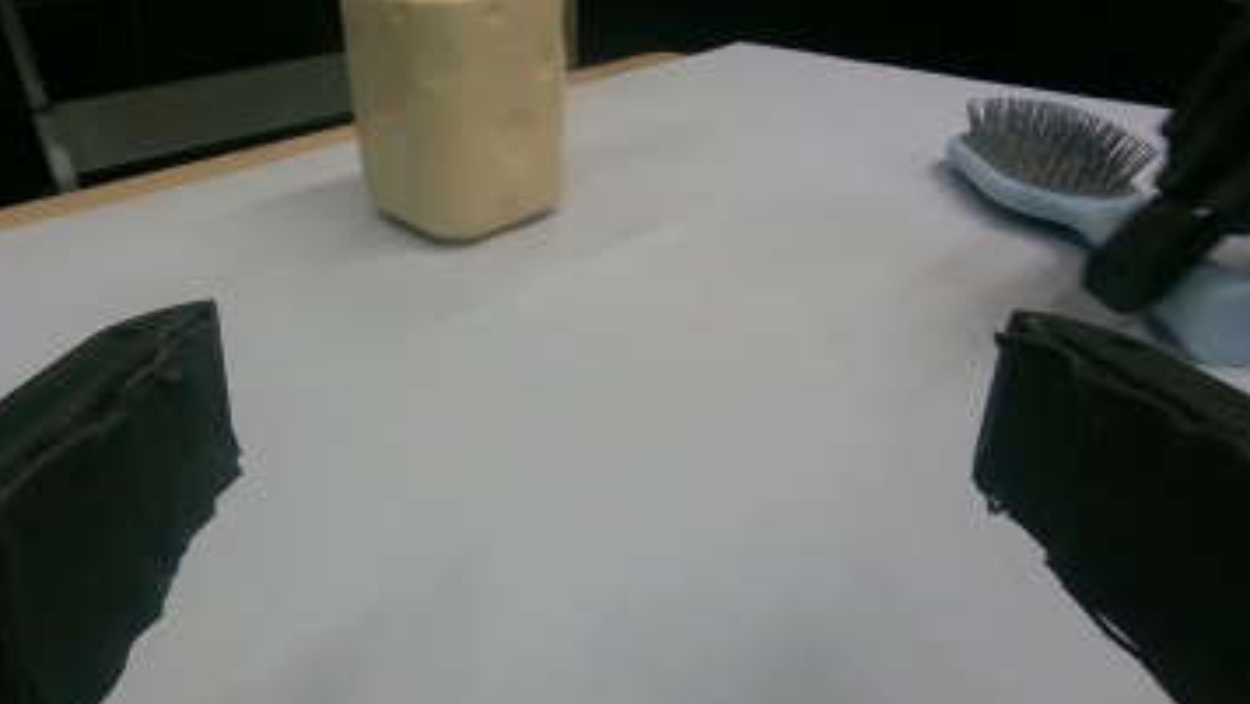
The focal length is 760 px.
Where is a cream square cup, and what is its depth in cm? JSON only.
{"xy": [460, 99], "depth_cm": 32.6}
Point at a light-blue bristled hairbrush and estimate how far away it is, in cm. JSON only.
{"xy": [1097, 190], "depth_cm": 37.1}
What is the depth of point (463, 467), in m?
0.229
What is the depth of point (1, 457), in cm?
6.0
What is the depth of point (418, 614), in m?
0.183
